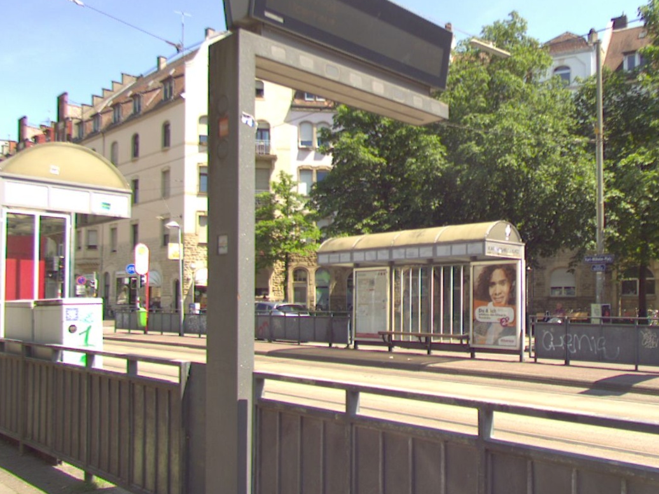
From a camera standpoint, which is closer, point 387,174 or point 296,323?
point 296,323

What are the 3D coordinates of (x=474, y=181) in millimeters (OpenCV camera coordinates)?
(5531, -2420, 23698)

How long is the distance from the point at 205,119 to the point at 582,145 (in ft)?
69.5

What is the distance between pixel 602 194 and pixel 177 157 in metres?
33.2

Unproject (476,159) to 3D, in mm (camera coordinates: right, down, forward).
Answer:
(5811, -3351, 24736)

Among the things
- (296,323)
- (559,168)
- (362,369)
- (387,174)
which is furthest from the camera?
(387,174)

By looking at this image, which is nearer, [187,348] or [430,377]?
[430,377]

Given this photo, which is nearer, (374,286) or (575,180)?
(374,286)

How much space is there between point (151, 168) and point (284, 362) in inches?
1478

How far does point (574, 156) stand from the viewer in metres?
26.2

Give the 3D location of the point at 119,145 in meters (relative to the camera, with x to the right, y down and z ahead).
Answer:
(-16.67, -7.89, 54.33)

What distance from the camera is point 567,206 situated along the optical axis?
22771 millimetres

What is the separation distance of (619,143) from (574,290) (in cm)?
2364

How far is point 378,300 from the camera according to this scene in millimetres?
16113

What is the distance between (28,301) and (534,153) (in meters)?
20.1

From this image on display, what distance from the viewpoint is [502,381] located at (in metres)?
10.9

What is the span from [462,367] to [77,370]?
857 centimetres

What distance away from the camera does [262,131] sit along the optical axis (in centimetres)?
342

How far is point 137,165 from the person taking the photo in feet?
169

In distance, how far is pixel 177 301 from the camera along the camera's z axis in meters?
45.5

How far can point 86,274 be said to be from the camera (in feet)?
188

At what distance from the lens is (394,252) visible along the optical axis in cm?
1405

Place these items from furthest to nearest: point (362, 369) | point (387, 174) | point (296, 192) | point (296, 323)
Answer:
point (296, 192) → point (387, 174) → point (296, 323) → point (362, 369)
